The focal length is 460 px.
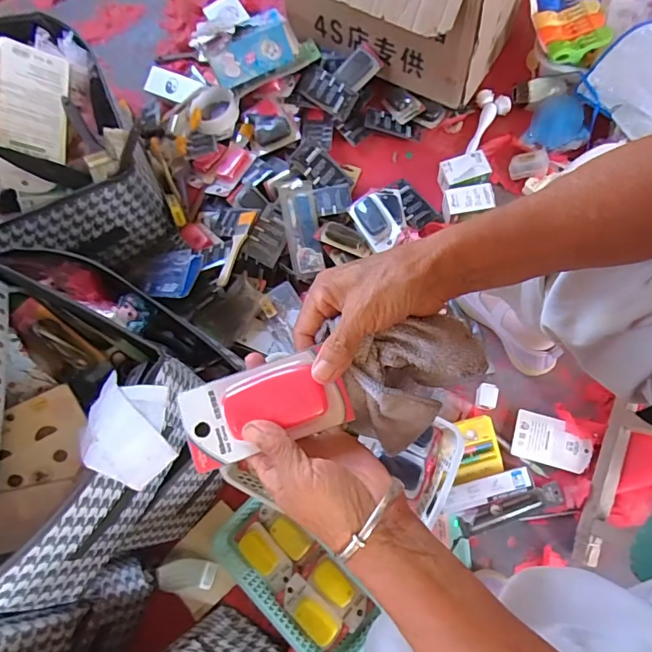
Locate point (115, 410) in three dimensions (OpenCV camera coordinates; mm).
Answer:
(-193, 80, 453)

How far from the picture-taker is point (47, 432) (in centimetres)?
54.4

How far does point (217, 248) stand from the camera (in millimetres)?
798

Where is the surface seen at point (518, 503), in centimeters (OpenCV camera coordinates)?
(30.1, 27.6, 66.5)

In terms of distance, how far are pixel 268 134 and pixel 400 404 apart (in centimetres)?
72.7

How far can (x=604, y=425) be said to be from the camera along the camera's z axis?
26.64 inches

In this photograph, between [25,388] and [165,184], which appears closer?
[25,388]

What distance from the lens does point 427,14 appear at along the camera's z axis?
66.3 centimetres

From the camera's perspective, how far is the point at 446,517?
26.75 inches

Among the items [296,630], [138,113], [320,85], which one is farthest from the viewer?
[138,113]

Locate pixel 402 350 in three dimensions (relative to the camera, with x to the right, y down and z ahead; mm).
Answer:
(53, 17, 302)

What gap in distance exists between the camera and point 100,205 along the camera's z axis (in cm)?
75.3

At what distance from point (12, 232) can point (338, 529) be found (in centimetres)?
71.2

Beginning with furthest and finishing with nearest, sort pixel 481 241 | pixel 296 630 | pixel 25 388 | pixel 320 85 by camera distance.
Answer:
pixel 320 85
pixel 296 630
pixel 25 388
pixel 481 241

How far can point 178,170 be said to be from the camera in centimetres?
88.1

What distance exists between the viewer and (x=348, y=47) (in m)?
0.88

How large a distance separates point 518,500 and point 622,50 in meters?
0.80

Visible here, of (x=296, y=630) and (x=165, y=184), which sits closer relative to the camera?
(x=296, y=630)

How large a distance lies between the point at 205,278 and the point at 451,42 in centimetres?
56.1

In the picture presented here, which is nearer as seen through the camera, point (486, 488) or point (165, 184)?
point (486, 488)

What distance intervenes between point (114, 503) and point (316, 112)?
737 mm

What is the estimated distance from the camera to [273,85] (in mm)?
897

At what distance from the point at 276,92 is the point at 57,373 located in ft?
2.08
